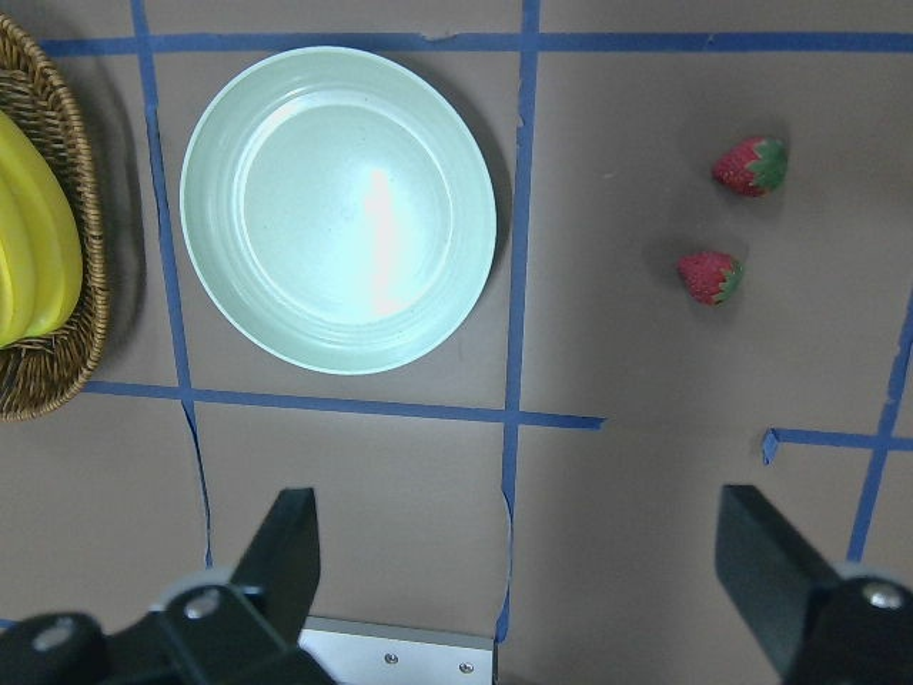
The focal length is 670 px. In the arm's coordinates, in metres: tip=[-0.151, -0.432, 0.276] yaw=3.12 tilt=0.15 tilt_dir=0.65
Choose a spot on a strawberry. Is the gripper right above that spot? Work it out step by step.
Strawberry: at (749, 170)
Spot straight below the gripper: (547, 272)
Offset right in the image ≈ 0.108 m
Offset up in the image ≈ 0.063 m
Image right, in the arm's axes = (cos(yaw), sin(yaw)) = (cos(3.12), sin(3.12)) = (-1.000, 0.022)
Image up, in the arm's axes = (-sin(yaw), cos(yaw)) = (-0.022, -1.000)
Move = offset right · image right + offset up · image up = 0.108 · (-1.000, 0.022) + 0.063 · (-0.022, -1.000) = (-0.109, -0.061) m
New position = tip + move = (-0.151, -0.432) + (-0.109, -0.061) = (-0.260, -0.493) m
Length of the move = √((-0.109)² + (-0.061)²) = 0.125 m
Lined up (within 0.02 m)? 0.125 ≥ 0.02, so no
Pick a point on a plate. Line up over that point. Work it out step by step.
Plate: at (337, 199)
Spot straight below the gripper: (547, 272)
Offset right in the image ≈ -0.130 m
Offset up in the image ≈ 0.046 m
Image right, in the arm's axes = (cos(yaw), sin(yaw)) = (cos(3.12), sin(3.12)) = (-1.000, 0.022)
Image up, in the arm's axes = (-sin(yaw), cos(yaw)) = (-0.022, -1.000)
Move = offset right · image right + offset up · image up = -0.130 · (-1.000, 0.022) + 0.046 · (-0.022, -1.000) = (0.129, -0.049) m
New position = tip + move = (-0.151, -0.432) + (0.129, -0.049) = (-0.022, -0.481) m
Length of the move = √(0.129² + (-0.049)²) = 0.138 m
Lined up before the move (within 0.02 m)? 0.138 ≥ 0.02, so no
